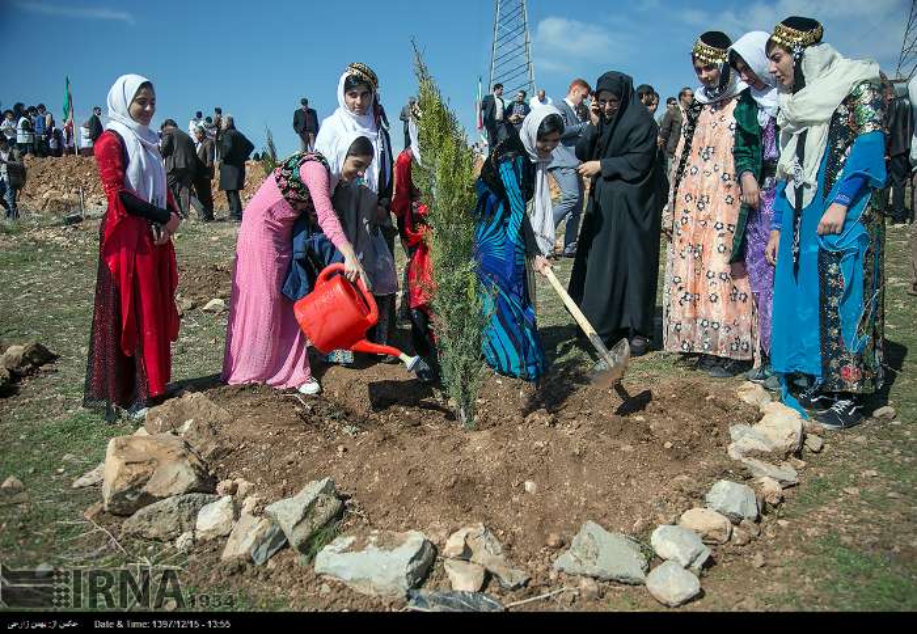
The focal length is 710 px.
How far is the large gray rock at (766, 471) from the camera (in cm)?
312.6
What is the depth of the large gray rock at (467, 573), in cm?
251.0
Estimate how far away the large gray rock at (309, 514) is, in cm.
278.7
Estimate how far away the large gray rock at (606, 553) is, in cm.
254.9
